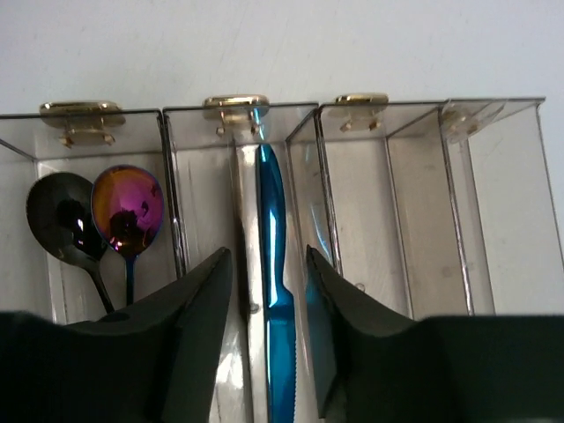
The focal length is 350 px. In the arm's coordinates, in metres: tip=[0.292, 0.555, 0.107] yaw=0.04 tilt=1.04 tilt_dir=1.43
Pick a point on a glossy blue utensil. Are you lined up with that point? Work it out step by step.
Glossy blue utensil: at (278, 299)
Where the gripper would land, going straight down: (236, 256)
Offset right in the image ≈ 0.028 m
Offset up in the image ≈ -0.027 m
Image right, in the arm's axes = (cos(yaw), sin(yaw)) = (cos(0.04), sin(0.04)) = (0.999, 0.040)
Image up, in the arm's axes = (-sin(yaw), cos(yaw)) = (-0.040, 0.999)
Move = offset right × image right + offset up × image up = 0.028 × (0.999, 0.040) + (-0.027) × (-0.040, 0.999) = (0.029, -0.026) m
New position = tip + move = (0.292, 0.555) + (0.029, -0.026) = (0.321, 0.529) m
Distance to move = √(0.029² + (-0.026)²) = 0.039 m
Lined up (within 0.02 m)? 0.039 ≥ 0.02, so no
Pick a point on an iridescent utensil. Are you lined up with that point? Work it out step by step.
Iridescent utensil: at (128, 198)
Where the gripper would land, going straight down: (236, 256)
Offset right in the image ≈ -0.064 m
Offset up in the image ≈ 0.031 m
Image right, in the arm's axes = (cos(yaw), sin(yaw)) = (cos(0.04), sin(0.04)) = (0.999, 0.040)
Image up, in the arm's axes = (-sin(yaw), cos(yaw)) = (-0.040, 0.999)
Move = offset right × image right + offset up × image up = -0.064 × (0.999, 0.040) + 0.031 × (-0.040, 0.999) = (-0.065, 0.028) m
New position = tip + move = (0.292, 0.555) + (-0.065, 0.028) = (0.227, 0.583) m
Distance to move = √((-0.065)² + 0.028²) = 0.071 m
Lined up (within 0.02 m)? 0.071 ≥ 0.02, so no
